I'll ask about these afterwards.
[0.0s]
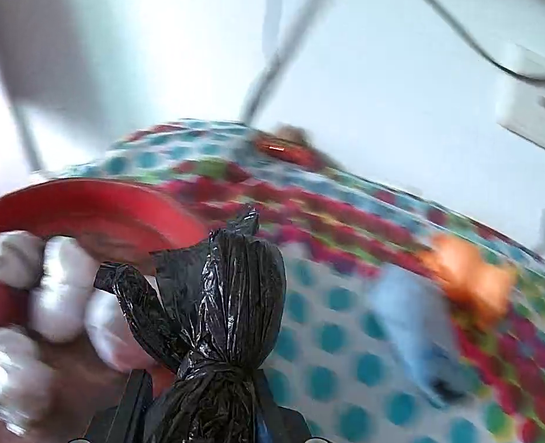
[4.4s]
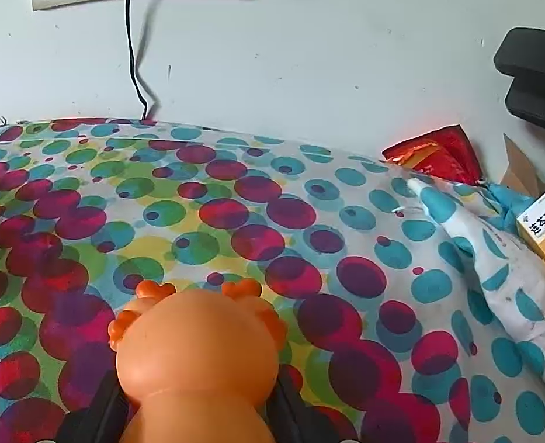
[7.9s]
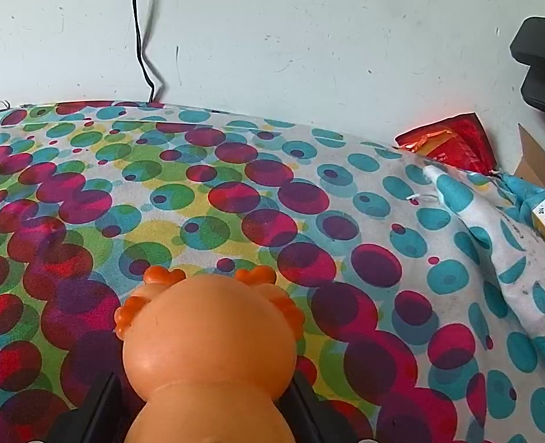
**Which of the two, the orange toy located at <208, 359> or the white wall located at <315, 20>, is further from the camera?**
the white wall

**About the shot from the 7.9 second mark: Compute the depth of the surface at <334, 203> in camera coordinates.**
209 mm

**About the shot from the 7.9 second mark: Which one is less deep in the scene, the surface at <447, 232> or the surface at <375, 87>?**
the surface at <447, 232>

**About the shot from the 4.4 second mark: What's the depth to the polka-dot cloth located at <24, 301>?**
137 mm

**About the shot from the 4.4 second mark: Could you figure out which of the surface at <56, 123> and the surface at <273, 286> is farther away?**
the surface at <56, 123>

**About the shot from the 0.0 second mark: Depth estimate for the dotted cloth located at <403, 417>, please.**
189 mm

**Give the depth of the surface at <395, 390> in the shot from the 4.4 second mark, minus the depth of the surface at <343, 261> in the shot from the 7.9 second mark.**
-41 mm

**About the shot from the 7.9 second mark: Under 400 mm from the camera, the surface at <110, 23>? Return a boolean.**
true

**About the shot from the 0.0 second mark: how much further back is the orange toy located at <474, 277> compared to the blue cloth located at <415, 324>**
52 mm

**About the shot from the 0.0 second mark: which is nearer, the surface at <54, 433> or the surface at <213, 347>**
the surface at <213, 347>

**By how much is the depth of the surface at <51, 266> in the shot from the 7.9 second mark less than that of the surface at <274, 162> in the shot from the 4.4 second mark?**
116 mm

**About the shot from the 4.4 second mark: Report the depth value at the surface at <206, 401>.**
77 mm

